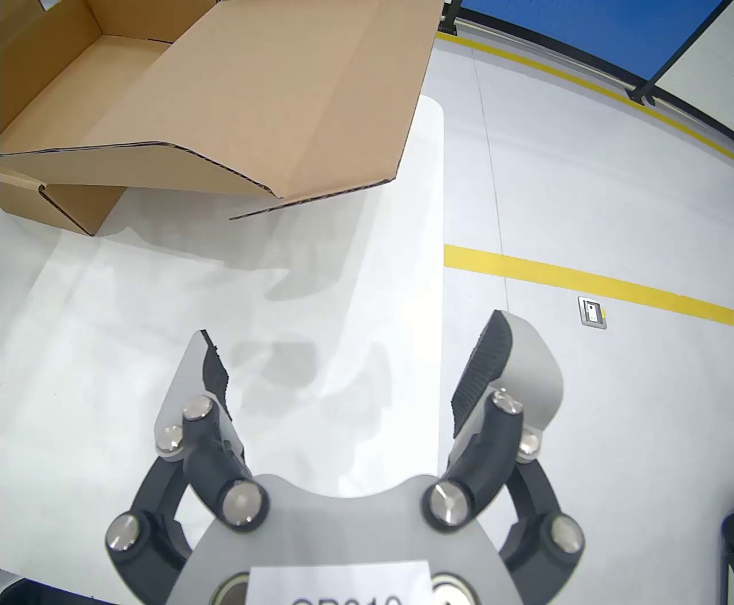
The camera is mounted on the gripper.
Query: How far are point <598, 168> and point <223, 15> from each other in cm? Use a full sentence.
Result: The segment joining point <598, 168> and point <223, 15> has a length of 154.8 cm.
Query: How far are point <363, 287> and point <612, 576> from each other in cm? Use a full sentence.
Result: The segment joining point <363, 287> and point <612, 576> has a length of 109.6 cm.
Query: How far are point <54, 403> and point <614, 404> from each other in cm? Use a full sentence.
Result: The segment joining point <54, 403> and point <614, 404> has a length of 122.1 cm.
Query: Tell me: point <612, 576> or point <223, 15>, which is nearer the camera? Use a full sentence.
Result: Depth-wise, of point <612, 576> and point <223, 15>, the nearer is point <223, 15>.
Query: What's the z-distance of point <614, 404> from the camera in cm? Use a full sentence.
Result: Point <614, 404> lies at roughly 80.4 cm from the camera.
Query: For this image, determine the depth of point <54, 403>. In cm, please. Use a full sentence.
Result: The estimated depth of point <54, 403> from the camera is 19.9 cm.
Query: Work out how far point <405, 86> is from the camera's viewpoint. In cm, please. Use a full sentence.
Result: The range from the camera to point <405, 86> is 14.5 cm.
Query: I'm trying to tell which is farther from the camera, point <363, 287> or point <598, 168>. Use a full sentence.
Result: Of point <363, 287> and point <598, 168>, the more distant from the viewpoint is point <598, 168>.
